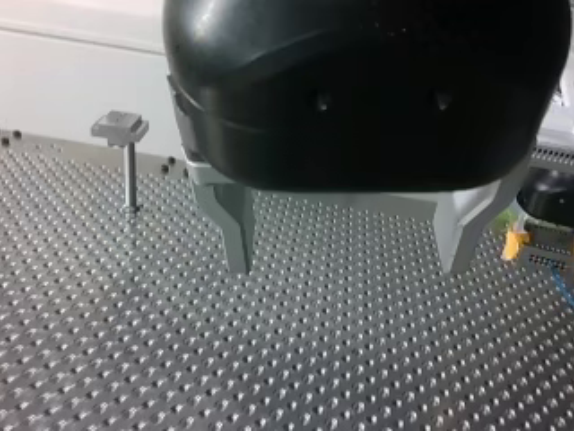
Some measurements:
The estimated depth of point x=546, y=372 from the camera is 46 cm.
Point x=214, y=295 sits 50 cm from the camera.
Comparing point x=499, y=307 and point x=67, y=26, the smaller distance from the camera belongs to point x=499, y=307.
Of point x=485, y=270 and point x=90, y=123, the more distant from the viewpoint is point x=90, y=123.
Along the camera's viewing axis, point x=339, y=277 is 55 cm out.
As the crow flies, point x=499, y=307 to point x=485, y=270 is 7 cm.
